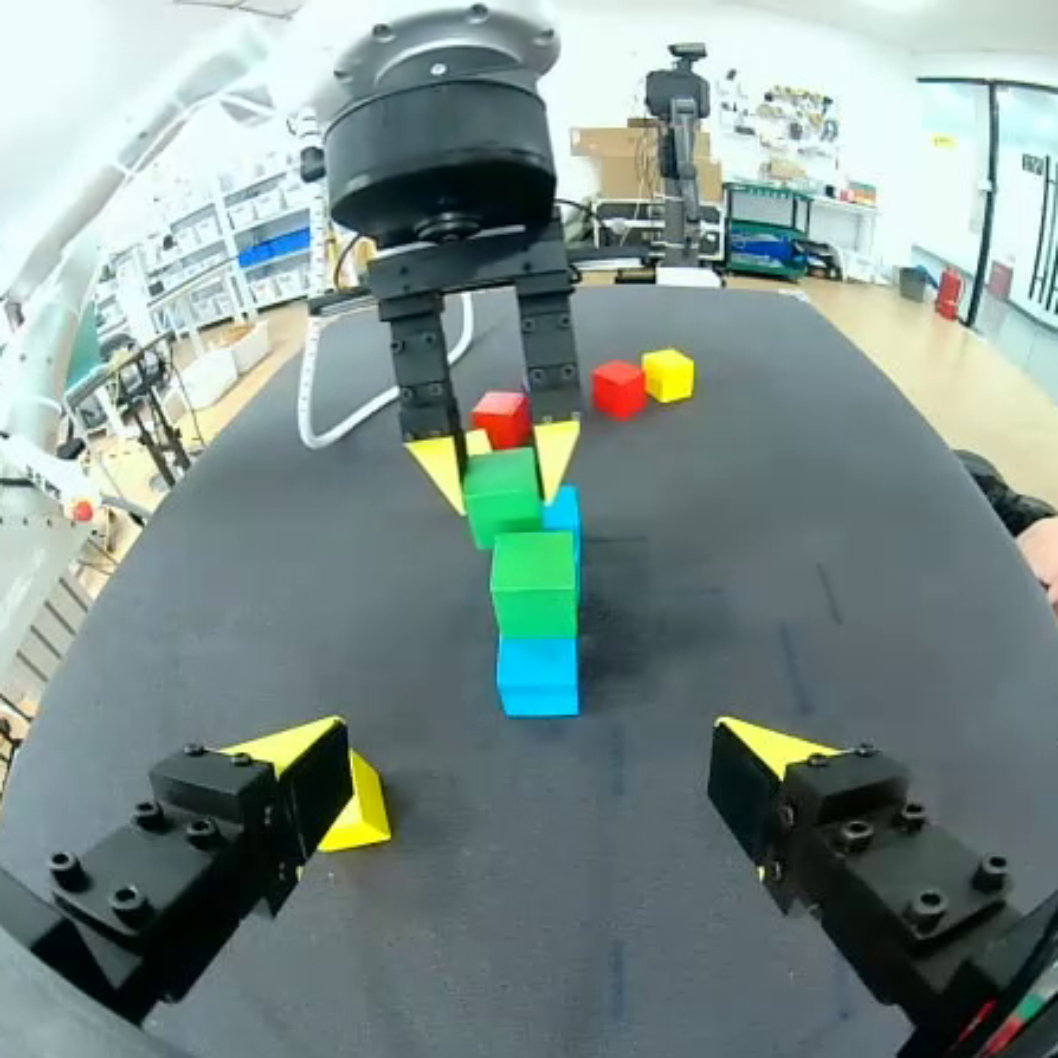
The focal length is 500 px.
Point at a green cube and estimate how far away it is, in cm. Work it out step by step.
Pixel: (536, 585)
Edge pixels: (533, 533), (533, 637)
Apparent span = 637 − 533 = 104 px
Real span ≈ 3.9 cm
Depth = focal length × real span / apparent span = 500 × 3.9 / 104 = 18.8 cm
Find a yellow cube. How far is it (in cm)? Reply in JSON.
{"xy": [666, 368], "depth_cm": 35.3}
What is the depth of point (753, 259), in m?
3.08
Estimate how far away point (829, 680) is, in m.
0.20
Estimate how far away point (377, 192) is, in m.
0.10
